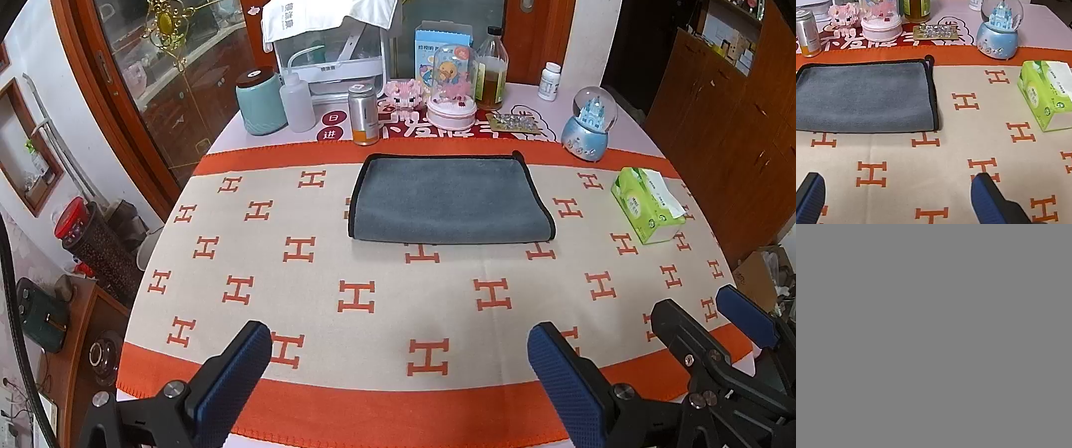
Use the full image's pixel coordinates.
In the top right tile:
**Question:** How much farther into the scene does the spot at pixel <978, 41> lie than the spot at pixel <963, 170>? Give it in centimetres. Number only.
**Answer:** 19

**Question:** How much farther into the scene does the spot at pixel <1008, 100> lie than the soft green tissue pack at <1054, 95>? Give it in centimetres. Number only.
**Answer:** 7

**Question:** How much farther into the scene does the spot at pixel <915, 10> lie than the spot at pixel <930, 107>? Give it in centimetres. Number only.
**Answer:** 21

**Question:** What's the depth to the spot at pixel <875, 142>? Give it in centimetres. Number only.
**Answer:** 42

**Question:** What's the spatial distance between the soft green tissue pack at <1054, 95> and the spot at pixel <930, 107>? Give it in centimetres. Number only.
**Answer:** 23

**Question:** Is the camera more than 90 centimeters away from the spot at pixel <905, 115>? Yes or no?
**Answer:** No

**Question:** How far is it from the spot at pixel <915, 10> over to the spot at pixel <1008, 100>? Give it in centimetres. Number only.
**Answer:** 35

